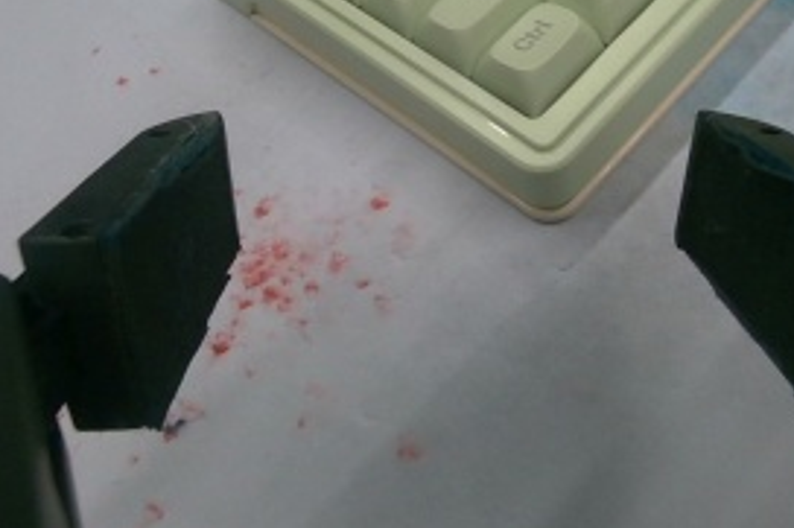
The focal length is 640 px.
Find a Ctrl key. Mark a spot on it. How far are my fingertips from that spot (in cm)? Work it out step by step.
Where the fingertips would meet: at (454, 166), depth ≈ 10.8 cm
Ctrl key: at (535, 59), depth ≈ 12.7 cm
Ahead = object depth - fingertip depth = 12.7 - 10.8 = 1.9 cm
Right of the fingertips ≈ 1.7 cm
Down from the fingertips ≈ -2.2 cm
Total distance = √(ahead² + right² + down²) = √(1.9² + 1.7² + (-2.2)²) = 3.4 cm
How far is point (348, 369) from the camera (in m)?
0.137
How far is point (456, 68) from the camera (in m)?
0.139
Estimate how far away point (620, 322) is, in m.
0.126
